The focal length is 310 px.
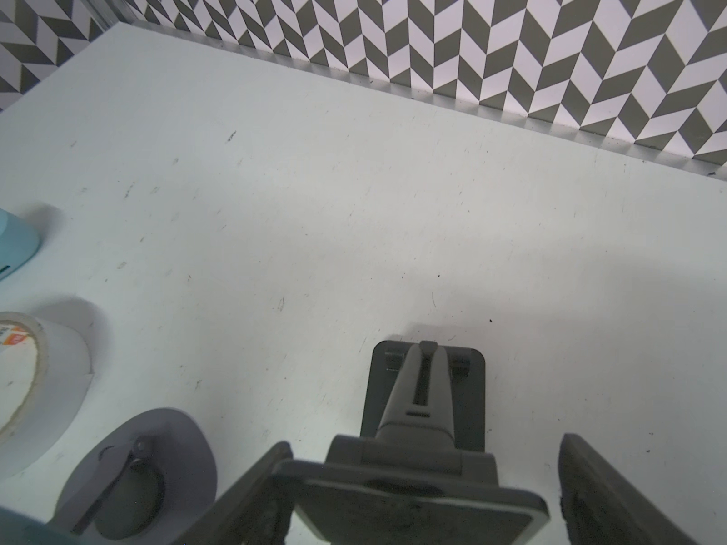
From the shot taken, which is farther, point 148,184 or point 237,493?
point 148,184

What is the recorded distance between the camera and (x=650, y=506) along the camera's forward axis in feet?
0.171

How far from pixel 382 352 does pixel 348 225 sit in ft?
0.346

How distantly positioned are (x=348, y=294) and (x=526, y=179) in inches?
6.88

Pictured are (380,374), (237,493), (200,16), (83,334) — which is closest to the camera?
(237,493)

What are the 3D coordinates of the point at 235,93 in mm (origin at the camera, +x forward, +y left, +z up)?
(349, 128, 173)

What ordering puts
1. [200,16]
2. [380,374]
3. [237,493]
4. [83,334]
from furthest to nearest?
1. [200,16]
2. [83,334]
3. [380,374]
4. [237,493]

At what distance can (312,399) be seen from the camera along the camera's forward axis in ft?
0.625

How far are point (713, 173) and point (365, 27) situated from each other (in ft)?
1.080

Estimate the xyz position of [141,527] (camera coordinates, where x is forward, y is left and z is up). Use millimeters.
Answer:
(172, 112, -124)

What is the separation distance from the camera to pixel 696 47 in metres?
0.178

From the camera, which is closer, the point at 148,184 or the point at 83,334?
the point at 83,334

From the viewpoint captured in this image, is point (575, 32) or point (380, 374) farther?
point (575, 32)

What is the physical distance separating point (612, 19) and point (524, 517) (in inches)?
11.51

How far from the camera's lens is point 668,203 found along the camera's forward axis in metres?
0.209

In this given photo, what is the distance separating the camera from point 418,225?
0.771 ft

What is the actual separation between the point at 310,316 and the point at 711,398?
25.5cm

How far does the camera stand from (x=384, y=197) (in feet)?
0.832

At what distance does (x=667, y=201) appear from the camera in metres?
0.210

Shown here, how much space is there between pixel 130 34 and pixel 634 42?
535mm

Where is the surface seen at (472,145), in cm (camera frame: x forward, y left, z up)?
(26.7, -10.1, 10.9)

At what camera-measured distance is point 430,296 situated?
0.206 meters

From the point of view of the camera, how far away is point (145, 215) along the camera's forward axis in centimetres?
28.5
